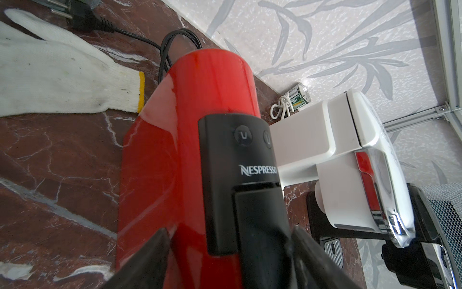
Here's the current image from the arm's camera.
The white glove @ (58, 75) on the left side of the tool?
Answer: Yes.
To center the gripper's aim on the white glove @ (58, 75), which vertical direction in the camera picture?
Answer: Up.
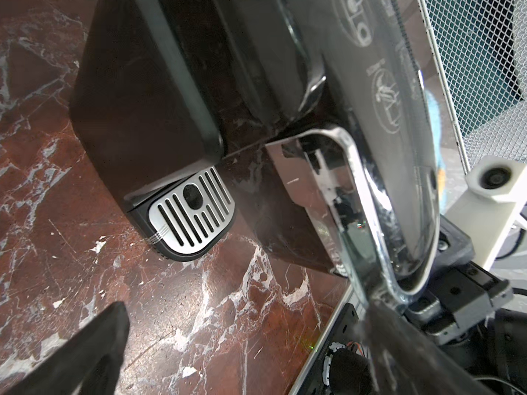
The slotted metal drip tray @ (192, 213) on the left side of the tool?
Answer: Yes.
